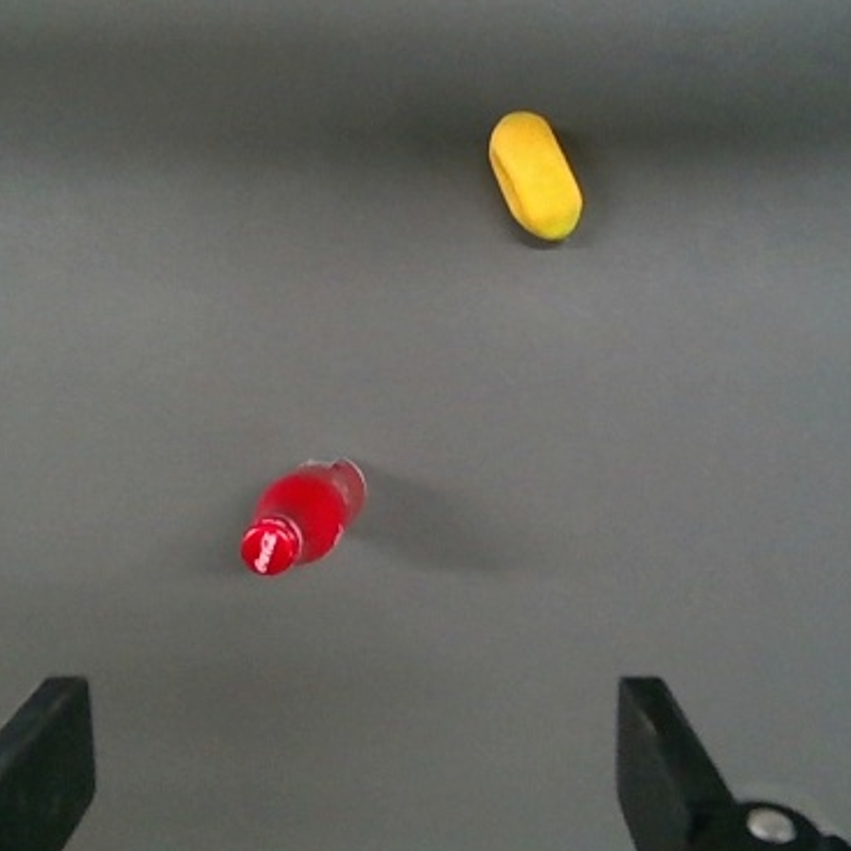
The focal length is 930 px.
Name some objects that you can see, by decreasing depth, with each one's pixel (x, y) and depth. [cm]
1. yellow object: [539, 186], 57.6 cm
2. red bottle: [302, 513], 51.0 cm

